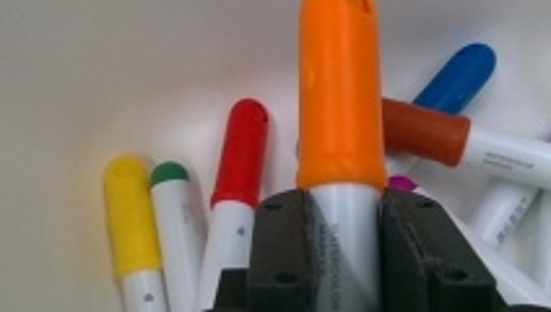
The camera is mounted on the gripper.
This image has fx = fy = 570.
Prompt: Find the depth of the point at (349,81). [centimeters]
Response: 11.3

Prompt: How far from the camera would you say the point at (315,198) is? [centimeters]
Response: 10.2

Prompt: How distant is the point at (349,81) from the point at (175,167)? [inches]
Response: 4.3

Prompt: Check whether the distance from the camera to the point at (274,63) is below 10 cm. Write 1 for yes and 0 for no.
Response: 0

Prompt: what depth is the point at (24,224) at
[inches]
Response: 6.4

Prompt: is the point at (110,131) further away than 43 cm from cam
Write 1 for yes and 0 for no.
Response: 0

